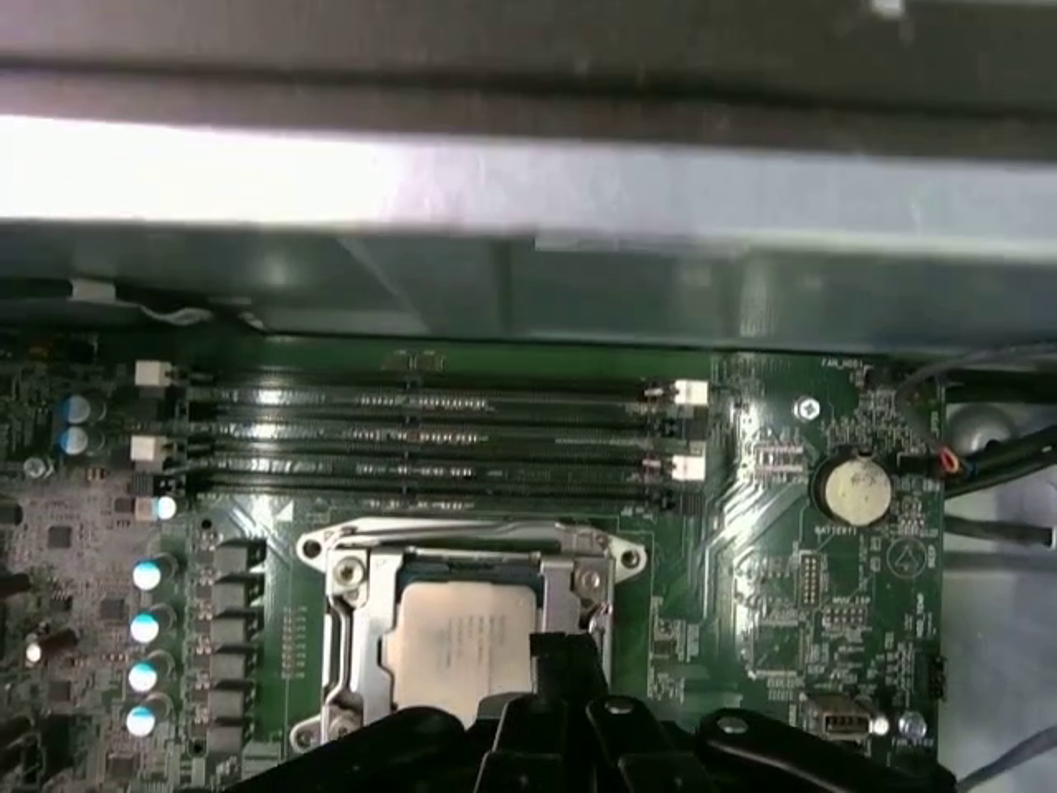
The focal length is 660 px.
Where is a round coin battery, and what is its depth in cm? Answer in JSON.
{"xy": [854, 489], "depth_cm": 19.2}
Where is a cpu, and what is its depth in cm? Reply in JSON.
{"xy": [464, 635], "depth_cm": 18.6}
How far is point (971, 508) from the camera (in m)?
0.214
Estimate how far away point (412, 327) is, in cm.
18.1
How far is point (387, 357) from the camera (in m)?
0.194
